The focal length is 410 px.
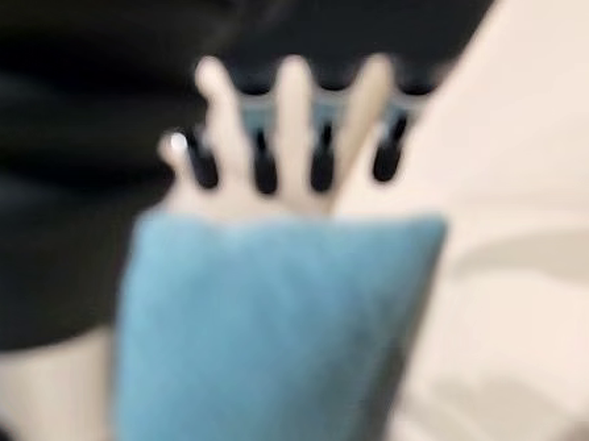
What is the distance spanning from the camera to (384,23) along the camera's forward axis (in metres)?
0.078

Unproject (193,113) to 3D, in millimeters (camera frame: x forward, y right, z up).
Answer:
(64, -15, 16)

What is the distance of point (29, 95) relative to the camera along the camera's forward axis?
0.163 feet

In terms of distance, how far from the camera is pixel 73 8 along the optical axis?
4.6 cm

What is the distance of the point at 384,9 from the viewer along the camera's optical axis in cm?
7.5

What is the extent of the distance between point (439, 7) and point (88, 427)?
0.109 metres

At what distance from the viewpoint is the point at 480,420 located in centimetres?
18.3

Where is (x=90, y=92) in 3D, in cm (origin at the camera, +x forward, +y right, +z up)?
(5.3, -2.5, 1.5)

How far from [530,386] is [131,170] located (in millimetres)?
188

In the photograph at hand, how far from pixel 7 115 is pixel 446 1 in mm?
69

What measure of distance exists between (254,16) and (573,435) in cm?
19.2

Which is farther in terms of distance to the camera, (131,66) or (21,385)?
(21,385)

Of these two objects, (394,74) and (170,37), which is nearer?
(170,37)

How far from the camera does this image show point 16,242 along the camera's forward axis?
2.41 inches

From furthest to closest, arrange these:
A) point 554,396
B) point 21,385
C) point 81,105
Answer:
point 554,396 → point 21,385 → point 81,105

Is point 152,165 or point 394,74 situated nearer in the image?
point 152,165

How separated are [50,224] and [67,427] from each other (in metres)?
0.049

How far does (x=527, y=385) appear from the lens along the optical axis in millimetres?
177

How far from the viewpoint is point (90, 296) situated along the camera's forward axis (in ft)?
0.244

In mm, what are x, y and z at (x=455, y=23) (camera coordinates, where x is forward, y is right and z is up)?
(79, 30, 36)

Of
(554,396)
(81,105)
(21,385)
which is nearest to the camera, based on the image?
(81,105)

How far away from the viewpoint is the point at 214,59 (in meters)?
0.084

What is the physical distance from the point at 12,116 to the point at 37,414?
0.060m
